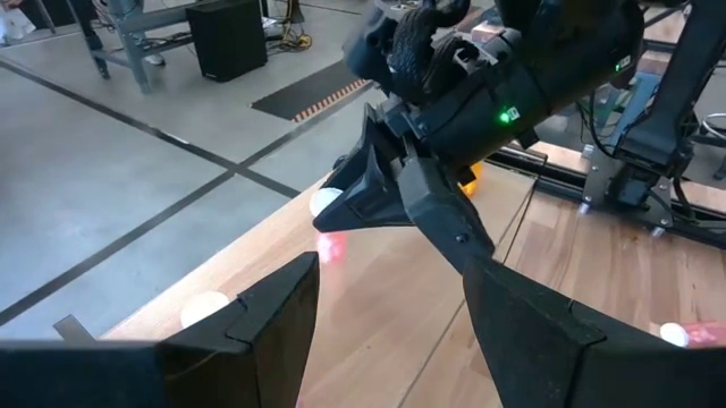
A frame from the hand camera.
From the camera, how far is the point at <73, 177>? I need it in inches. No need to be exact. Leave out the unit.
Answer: 80
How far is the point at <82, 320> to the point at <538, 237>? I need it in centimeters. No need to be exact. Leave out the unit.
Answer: 157
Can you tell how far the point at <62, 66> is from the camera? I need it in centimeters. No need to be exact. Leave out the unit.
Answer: 323
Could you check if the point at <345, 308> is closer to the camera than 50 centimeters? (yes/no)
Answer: Yes
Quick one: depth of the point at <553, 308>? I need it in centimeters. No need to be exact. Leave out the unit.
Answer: 7
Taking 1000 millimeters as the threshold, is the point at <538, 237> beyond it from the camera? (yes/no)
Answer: No
